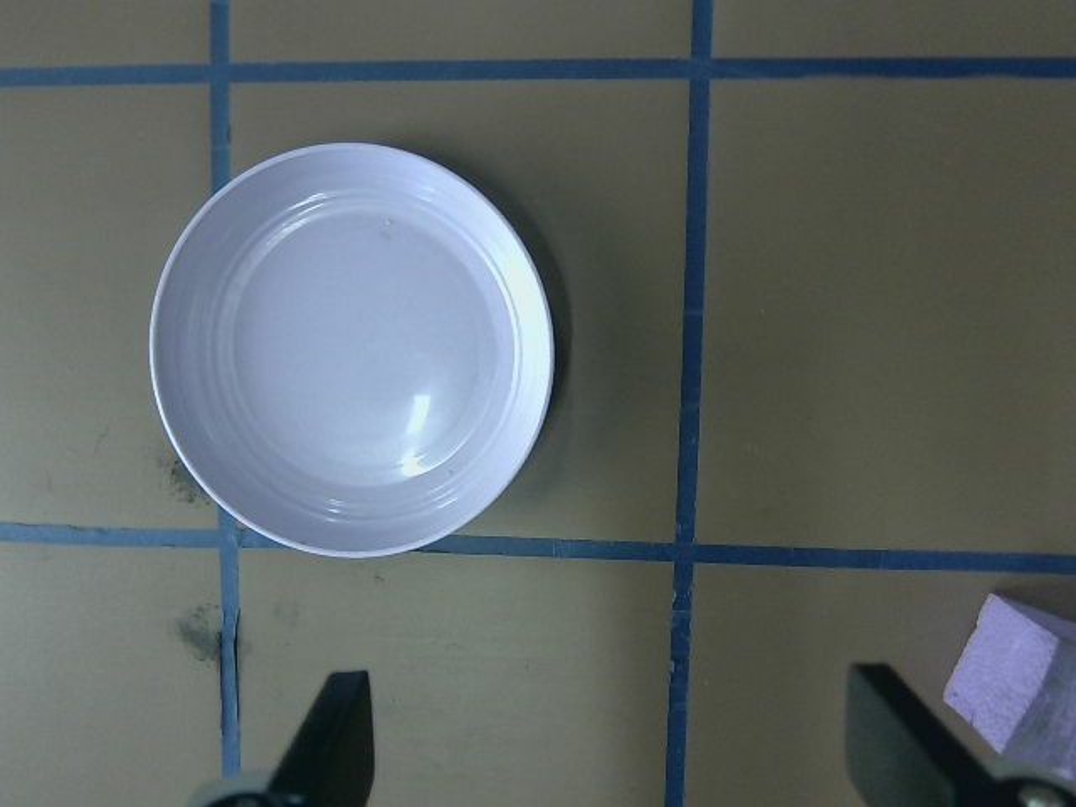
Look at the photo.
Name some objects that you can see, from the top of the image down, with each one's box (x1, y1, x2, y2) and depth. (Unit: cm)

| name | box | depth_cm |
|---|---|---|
| white plate | [150, 143, 553, 556] | 40.1 |
| purple foam block | [945, 595, 1076, 778] | 34.8 |

